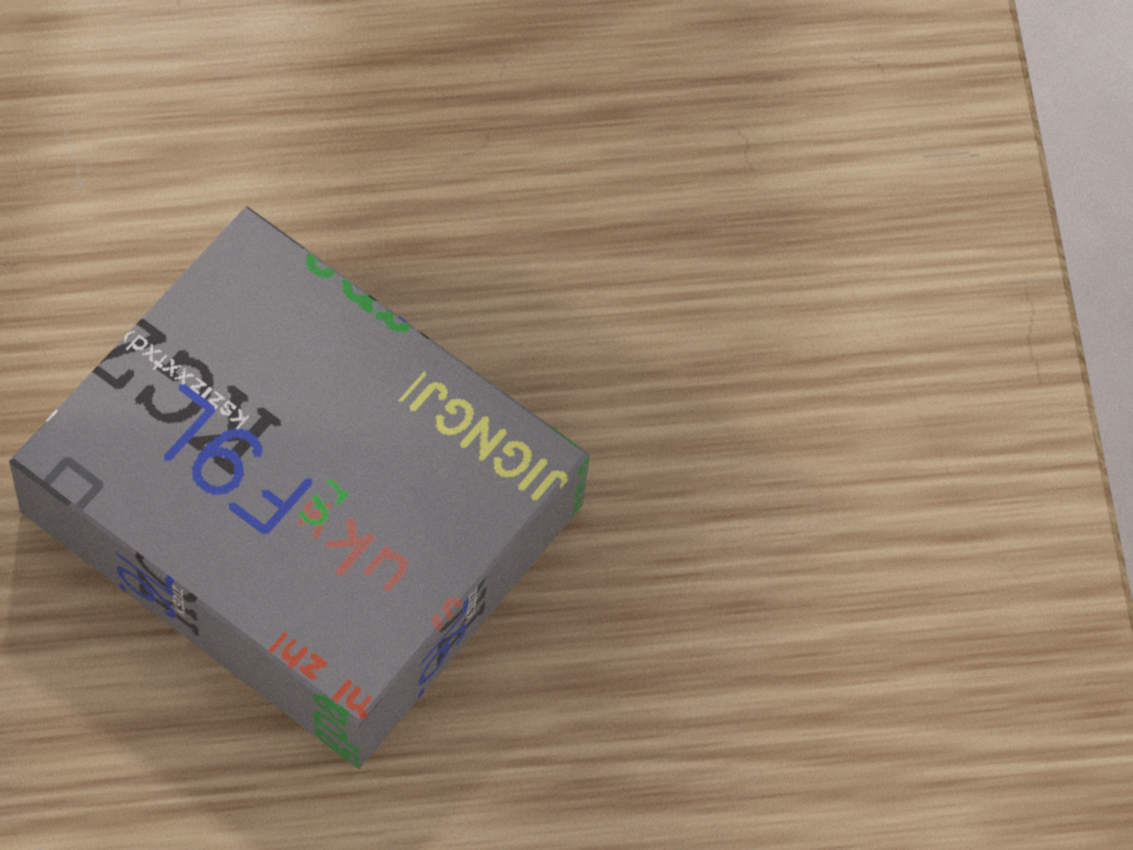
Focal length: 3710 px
d(pixel (x=358, y=314), the box at pixel (x=300, y=484)) ... 3.9 centimetres.
pixel (x=76, y=493) z distance from camera ... 72.2 centimetres.
distance from pixel (x=394, y=581) to pixel (x=76, y=493) ... 6.4 centimetres.
pixel (x=219, y=313) distance from viewpoint ... 74.0 centimetres.
the box at pixel (x=300, y=484) z-depth ... 72.5 centimetres.
pixel (x=848, y=633) depth from viewpoint ... 74.8 centimetres.
pixel (x=394, y=581) depth estimate ... 71.8 centimetres.
